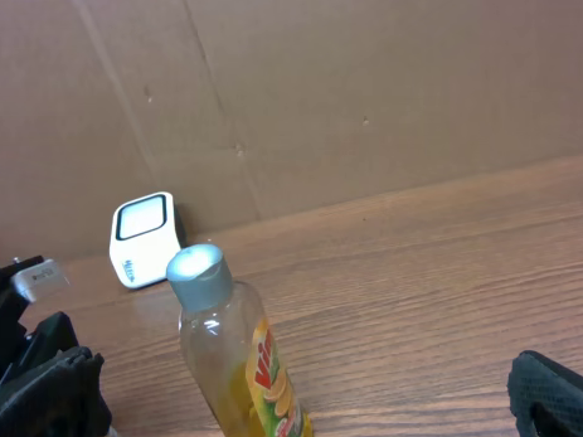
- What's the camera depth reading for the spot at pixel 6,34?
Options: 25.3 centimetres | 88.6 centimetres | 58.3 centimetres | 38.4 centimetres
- 58.3 centimetres
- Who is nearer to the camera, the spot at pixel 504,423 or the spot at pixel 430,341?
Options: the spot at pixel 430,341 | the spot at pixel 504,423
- the spot at pixel 504,423
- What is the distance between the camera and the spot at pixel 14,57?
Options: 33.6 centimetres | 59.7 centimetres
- 59.7 centimetres
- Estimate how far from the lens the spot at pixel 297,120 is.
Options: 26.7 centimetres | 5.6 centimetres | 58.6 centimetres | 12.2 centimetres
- 58.6 centimetres
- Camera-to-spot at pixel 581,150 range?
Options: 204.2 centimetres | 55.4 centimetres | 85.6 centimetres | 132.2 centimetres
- 55.4 centimetres
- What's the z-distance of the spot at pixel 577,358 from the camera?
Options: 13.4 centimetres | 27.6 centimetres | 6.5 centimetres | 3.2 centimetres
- 27.6 centimetres
